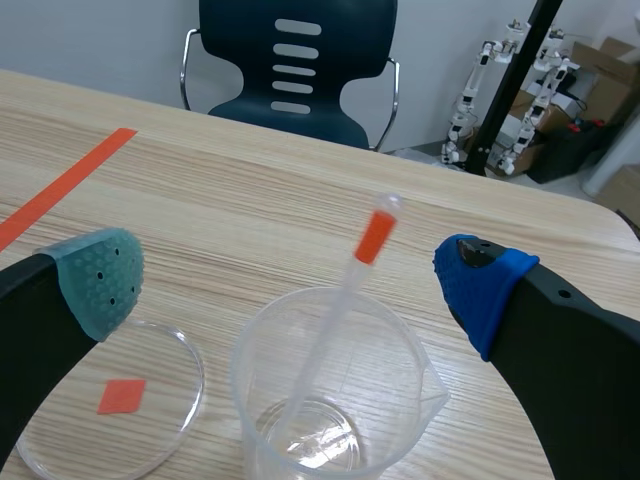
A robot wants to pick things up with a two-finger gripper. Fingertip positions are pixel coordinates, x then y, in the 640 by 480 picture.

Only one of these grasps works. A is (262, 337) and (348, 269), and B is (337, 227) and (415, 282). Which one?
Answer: B

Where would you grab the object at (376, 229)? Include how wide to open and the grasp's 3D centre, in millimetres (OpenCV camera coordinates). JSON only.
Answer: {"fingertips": [[342, 243], [393, 276]], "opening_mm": 32, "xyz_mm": [21, 11, 204]}

